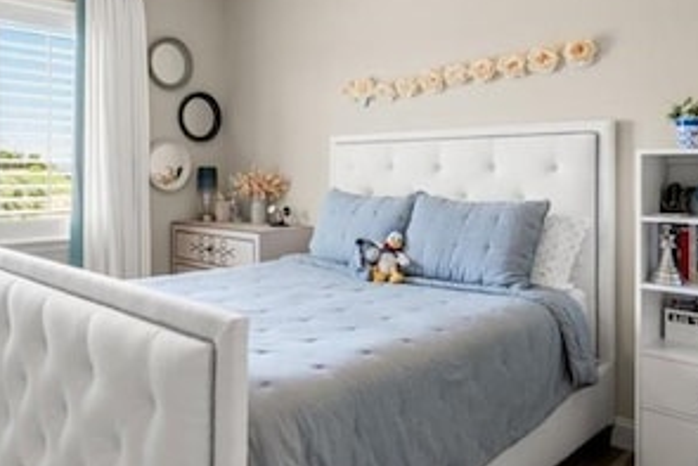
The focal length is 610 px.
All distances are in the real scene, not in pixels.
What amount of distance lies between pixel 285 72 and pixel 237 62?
0.51 m

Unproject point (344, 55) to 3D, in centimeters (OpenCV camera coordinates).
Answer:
(-5, -111, 375)

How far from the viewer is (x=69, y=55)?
11.3 ft

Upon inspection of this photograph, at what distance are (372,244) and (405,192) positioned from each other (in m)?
0.55

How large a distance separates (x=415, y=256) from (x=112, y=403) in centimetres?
165

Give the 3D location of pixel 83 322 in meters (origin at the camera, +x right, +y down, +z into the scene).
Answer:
(-0.70, 0.23, 1.54)

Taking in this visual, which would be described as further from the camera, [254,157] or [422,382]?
[254,157]

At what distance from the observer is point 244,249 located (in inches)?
143

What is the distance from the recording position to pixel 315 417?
148cm

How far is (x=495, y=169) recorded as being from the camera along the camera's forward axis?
10.2 ft

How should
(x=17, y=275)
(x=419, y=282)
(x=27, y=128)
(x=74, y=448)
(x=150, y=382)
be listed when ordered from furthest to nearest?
(x=27, y=128) → (x=419, y=282) → (x=17, y=275) → (x=74, y=448) → (x=150, y=382)

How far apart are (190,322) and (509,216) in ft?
5.73

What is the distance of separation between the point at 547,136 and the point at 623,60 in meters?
0.43

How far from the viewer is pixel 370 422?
1611 mm

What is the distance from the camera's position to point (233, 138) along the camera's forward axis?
4.44 meters

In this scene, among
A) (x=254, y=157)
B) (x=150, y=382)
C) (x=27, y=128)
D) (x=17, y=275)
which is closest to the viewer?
(x=150, y=382)

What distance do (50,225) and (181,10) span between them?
1758mm

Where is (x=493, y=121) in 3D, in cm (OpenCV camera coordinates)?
(68, -57, 316)

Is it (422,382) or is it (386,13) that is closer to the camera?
(422,382)

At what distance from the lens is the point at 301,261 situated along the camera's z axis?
3.19 m

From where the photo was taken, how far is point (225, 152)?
4.47 m

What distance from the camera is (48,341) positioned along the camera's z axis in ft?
5.56
